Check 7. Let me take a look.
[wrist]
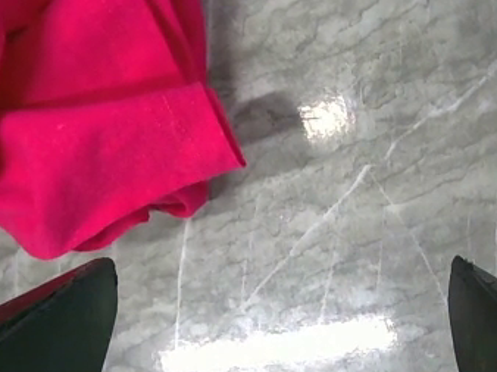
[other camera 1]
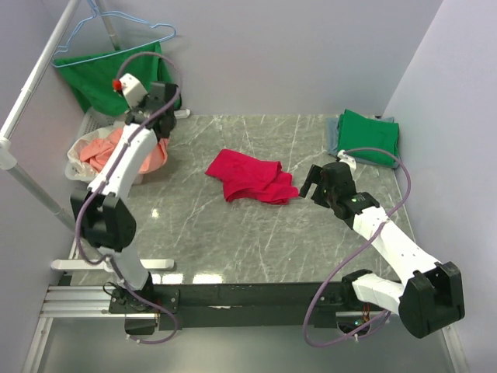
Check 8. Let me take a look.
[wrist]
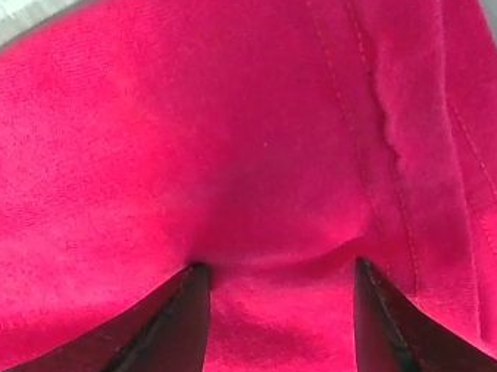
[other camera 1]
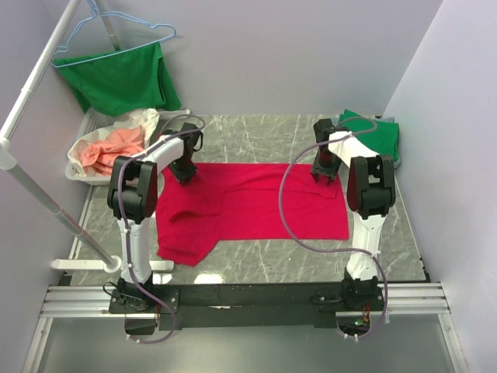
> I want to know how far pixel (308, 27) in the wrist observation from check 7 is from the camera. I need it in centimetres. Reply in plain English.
Looks like 25.7 centimetres.
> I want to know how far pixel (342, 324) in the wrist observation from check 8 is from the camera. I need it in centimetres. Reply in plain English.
Depth: 15.9 centimetres.
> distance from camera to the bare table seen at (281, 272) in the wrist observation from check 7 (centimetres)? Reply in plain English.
Looks like 27.1 centimetres.
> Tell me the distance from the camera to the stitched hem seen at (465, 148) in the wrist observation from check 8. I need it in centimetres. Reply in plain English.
That's 13.1 centimetres.
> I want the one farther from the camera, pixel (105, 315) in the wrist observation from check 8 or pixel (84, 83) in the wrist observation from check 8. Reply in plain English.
Farther: pixel (105, 315) in the wrist observation from check 8
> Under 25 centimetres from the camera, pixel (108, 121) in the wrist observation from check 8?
Yep
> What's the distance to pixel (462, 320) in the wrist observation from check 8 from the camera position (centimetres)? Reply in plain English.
Somewhere near 15.6 centimetres.
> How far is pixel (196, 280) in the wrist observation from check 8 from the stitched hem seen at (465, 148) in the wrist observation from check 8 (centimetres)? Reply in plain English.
Roughly 6.9 centimetres.
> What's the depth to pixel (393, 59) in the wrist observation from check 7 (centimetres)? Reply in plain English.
Close to 24.3 centimetres.
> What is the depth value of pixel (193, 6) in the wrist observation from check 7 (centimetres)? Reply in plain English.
Roughly 25.7 centimetres.
